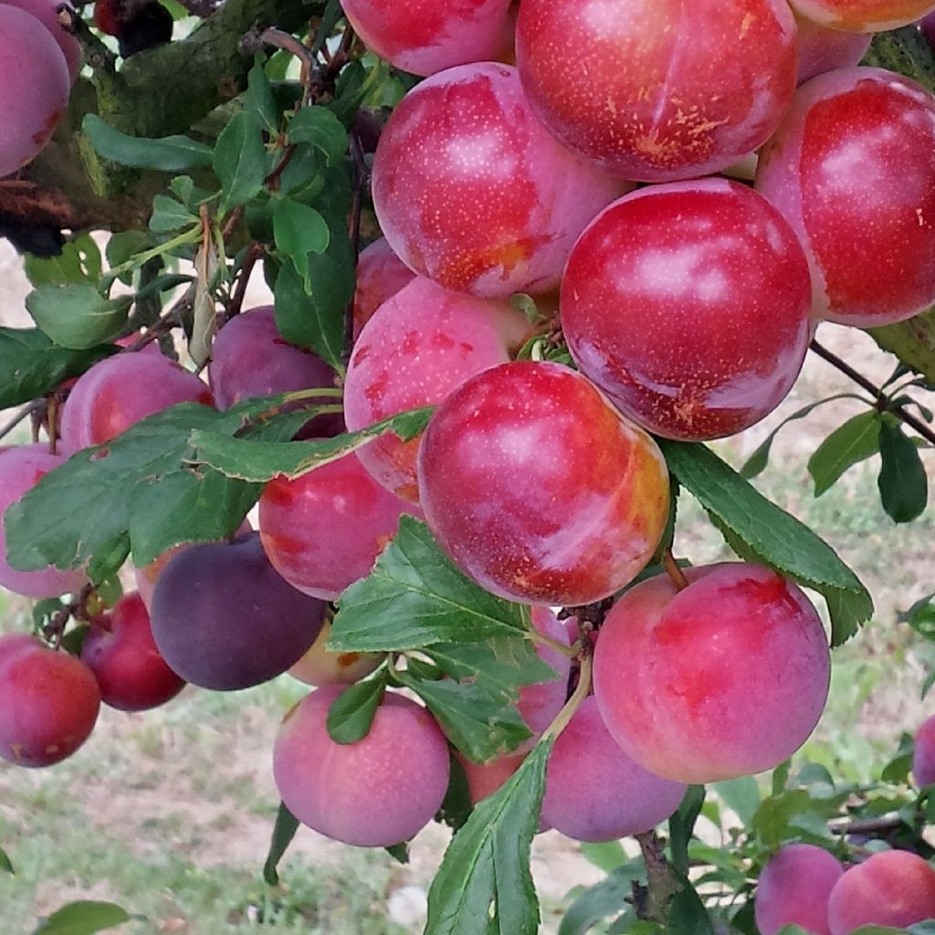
How wide is the pink plum at (690, 308) where the fingers would close on it (centimetres)? A rough figure will do. Number only.
=> 4
How far away does the pink plum at (690, 308) sit from the point where this was shot (centimetres)? A rough figure will do. Number only.
=> 27
So how far away from us is the plum stem at (572, 701) in this picture (centimetres)? A rough figure will do. Number only.
=> 34
Tell me the distance between the green leaf at (294, 452) and the pink plum at (690, 308). (in centimetres) A rough figure will do. Number only.
=> 8
Could you estimate how far the green leaf at (294, 452) is from the camera (centimetres)? A rough figure will do. Number only.
=> 30
Length of the plum stem at (572, 701) (centimetres)? A rough figure will do. Number only.
=> 2
